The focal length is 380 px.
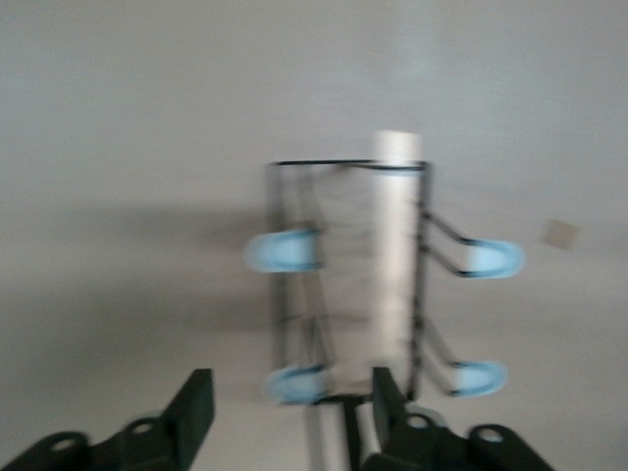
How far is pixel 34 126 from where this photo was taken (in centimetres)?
31.6

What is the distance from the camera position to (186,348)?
0.36 meters

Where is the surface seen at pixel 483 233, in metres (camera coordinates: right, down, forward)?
(0.152, -0.006, 0.347)

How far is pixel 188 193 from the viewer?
331 millimetres

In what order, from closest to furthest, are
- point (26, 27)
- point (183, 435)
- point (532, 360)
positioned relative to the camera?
1. point (183, 435)
2. point (26, 27)
3. point (532, 360)

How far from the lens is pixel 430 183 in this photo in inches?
13.22

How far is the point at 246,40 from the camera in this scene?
0.31 meters

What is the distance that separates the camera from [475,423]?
38.9 cm

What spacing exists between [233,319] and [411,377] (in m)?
0.18

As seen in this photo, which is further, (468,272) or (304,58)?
(468,272)

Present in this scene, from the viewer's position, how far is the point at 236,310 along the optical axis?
35.5 cm

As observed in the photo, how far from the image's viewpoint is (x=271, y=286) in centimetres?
35.1

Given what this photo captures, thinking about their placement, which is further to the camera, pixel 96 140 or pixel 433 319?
pixel 433 319

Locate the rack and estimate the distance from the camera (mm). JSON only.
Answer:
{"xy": [349, 255], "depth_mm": 347}

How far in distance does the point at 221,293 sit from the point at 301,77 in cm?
20.3

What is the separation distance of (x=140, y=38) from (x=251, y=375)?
31.2 centimetres

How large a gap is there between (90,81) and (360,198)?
245 millimetres

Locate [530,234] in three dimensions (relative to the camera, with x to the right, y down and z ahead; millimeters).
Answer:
(197, -5, 348)
